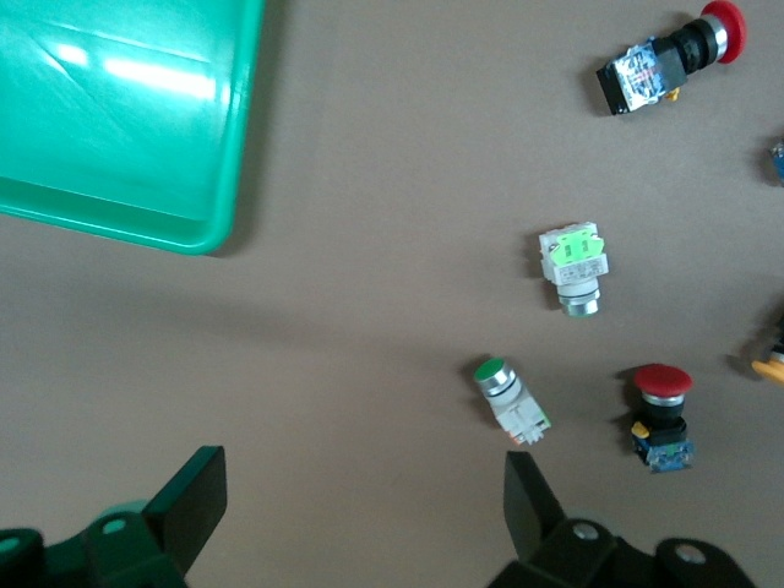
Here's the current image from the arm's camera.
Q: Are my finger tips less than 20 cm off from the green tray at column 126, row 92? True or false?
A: false
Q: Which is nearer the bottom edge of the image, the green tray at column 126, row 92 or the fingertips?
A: the fingertips
